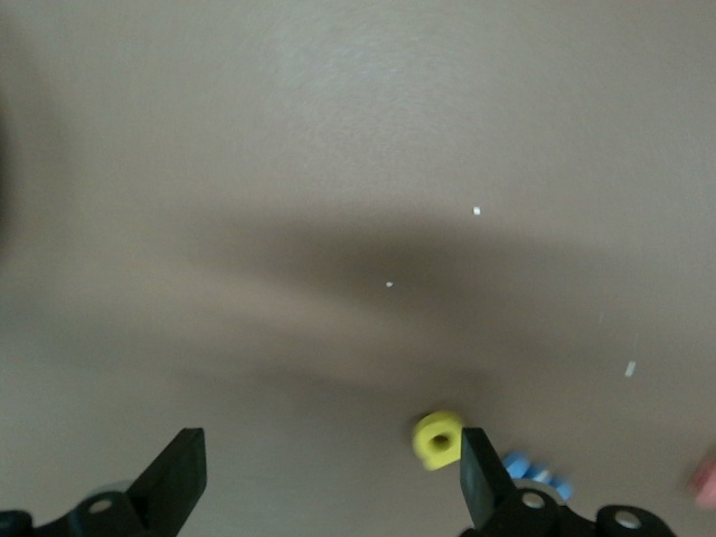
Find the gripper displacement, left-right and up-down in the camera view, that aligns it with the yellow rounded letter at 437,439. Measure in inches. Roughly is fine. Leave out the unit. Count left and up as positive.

[-2, -1]

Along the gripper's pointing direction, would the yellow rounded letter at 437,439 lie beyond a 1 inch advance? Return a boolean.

True

